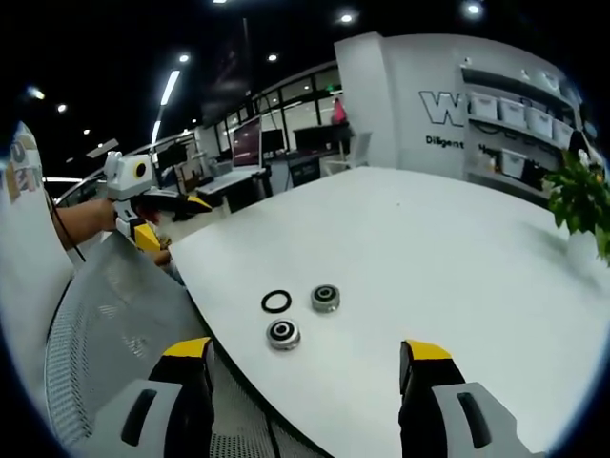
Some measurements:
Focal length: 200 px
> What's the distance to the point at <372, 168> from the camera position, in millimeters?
Estimated at 1101 mm.
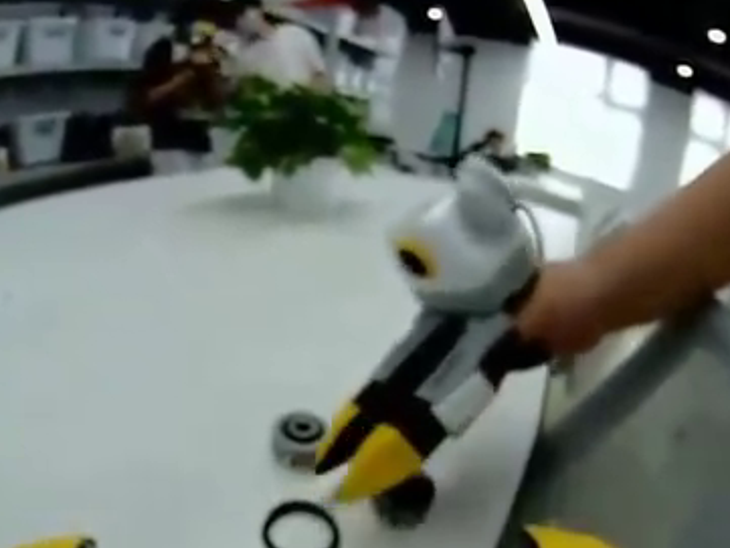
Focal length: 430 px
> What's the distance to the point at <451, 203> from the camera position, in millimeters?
Estimated at 234 mm.
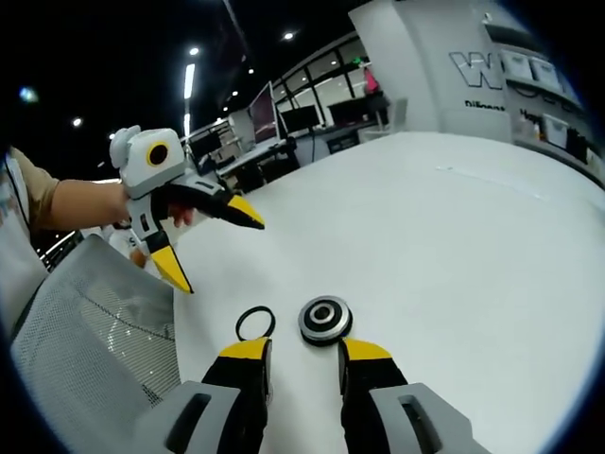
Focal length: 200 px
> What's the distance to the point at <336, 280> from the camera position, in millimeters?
Estimated at 205 mm.
